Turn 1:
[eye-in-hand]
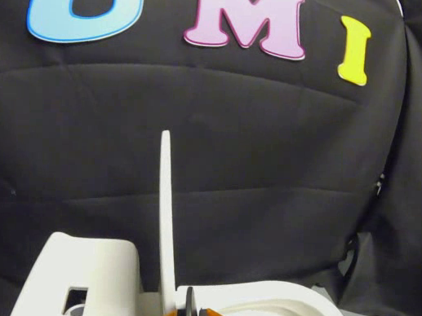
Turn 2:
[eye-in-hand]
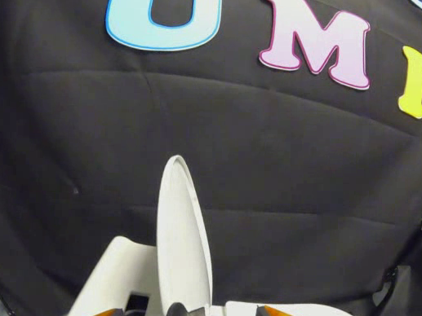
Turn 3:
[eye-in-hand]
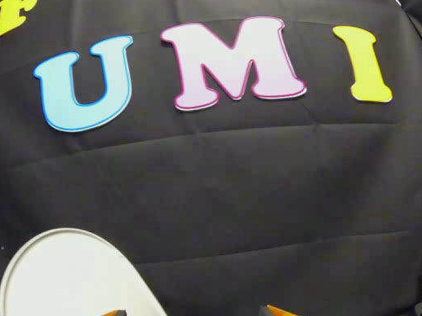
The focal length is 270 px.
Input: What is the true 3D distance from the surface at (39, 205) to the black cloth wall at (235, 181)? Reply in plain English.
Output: I get 60.7 centimeters.
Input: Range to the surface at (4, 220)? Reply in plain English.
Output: The depth is 70.1 centimeters.
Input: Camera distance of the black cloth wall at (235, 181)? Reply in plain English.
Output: I'd say 72.3 centimeters.
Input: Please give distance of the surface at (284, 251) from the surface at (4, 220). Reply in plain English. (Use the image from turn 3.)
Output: Roughly 94.0 centimeters in a straight line.
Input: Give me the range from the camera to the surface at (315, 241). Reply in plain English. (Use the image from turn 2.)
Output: 83.8 centimeters or so.
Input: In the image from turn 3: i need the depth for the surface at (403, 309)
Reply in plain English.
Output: Maybe 72.7 centimeters.
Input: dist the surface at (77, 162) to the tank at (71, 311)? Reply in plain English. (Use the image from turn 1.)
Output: About 44.6 centimeters apart.
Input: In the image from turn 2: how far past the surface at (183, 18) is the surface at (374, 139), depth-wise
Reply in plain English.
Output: About 16.2 centimeters.
